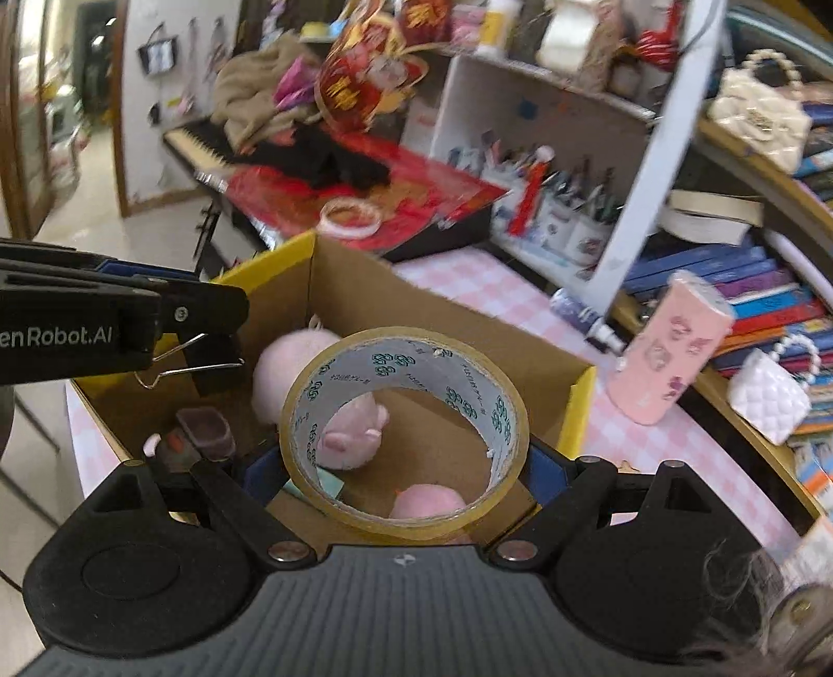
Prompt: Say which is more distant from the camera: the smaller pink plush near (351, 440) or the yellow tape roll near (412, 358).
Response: smaller pink plush

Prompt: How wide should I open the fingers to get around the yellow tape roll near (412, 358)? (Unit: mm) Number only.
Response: 74

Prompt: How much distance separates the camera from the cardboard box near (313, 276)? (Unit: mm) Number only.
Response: 315

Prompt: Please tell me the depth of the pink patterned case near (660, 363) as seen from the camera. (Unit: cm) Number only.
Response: 33.4

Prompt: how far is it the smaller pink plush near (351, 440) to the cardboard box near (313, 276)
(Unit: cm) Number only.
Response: 14.5

